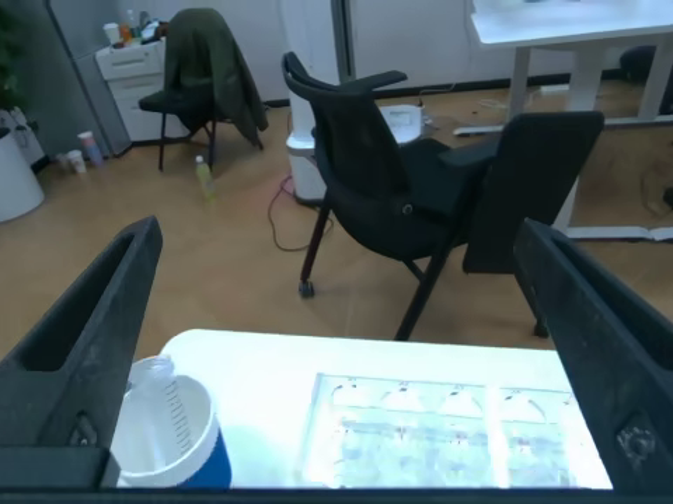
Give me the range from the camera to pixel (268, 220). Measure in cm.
That's 200.8 cm.
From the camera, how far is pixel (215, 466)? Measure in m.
The depth is 0.308 m.
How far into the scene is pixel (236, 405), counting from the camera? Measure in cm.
It's about 40.0 cm away.
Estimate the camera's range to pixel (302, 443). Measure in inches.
14.3 in from the camera.
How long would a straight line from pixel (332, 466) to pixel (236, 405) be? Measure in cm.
10.8 cm
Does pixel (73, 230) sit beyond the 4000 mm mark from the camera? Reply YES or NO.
NO
